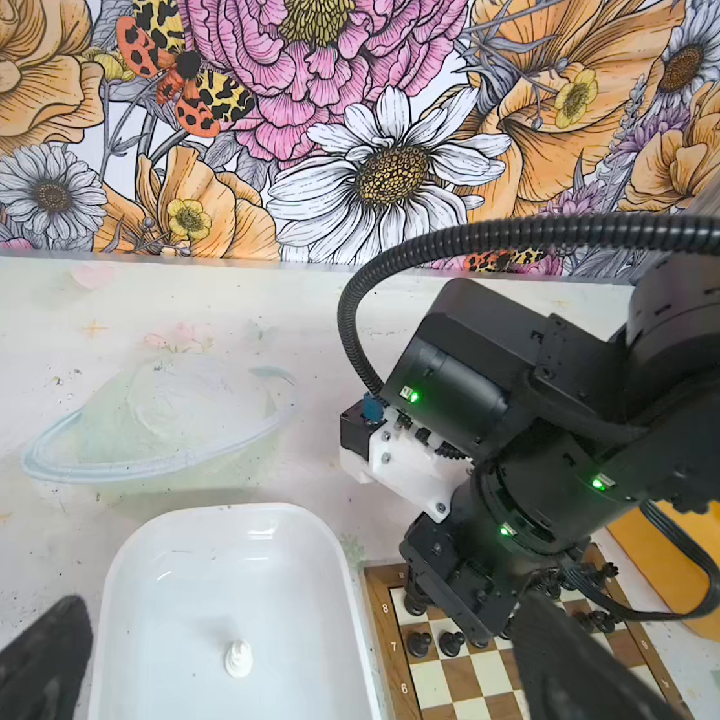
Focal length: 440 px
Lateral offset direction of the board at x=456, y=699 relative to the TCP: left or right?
right
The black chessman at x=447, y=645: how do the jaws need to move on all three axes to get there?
right by 4.4 inches; down by 9.4 inches; forward by 5.9 inches
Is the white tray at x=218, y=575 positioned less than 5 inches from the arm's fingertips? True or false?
false
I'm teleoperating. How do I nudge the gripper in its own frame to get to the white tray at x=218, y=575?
left by 2.6 inches; down by 8.2 inches; forward by 7.4 inches
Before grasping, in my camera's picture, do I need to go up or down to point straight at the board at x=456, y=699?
down
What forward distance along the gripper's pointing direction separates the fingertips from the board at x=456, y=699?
around 4.8 inches
